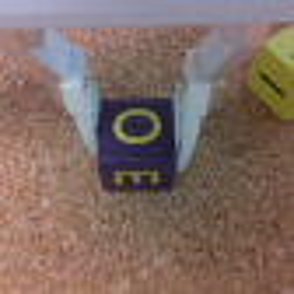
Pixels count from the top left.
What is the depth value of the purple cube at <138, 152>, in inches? 6.5 inches
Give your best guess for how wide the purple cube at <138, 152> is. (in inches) 1.3 inches
